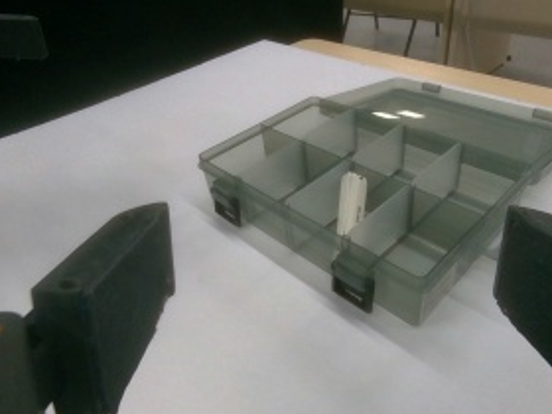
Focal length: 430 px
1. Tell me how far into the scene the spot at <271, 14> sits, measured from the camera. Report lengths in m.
0.844m
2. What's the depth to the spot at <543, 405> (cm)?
19.2cm
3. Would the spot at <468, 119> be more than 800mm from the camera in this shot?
Nope
